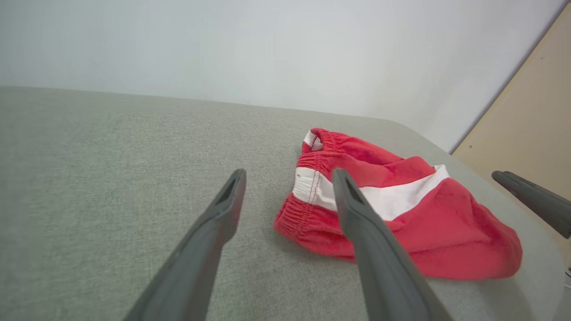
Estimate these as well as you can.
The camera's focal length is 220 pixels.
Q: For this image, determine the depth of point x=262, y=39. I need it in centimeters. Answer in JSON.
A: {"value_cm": 49.4}
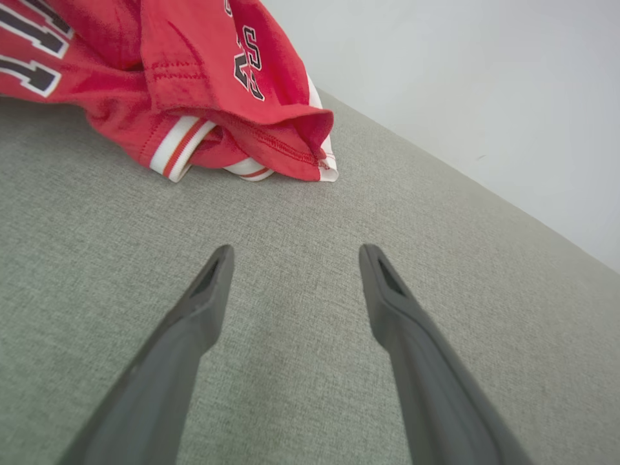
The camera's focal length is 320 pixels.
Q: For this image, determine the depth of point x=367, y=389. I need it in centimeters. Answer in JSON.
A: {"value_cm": 15.2}
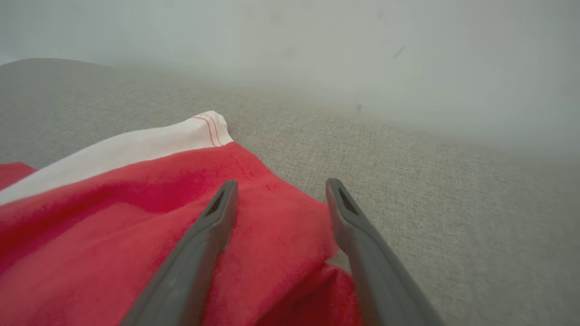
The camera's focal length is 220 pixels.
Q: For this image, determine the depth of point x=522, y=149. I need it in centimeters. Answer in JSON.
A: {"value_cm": 25.8}
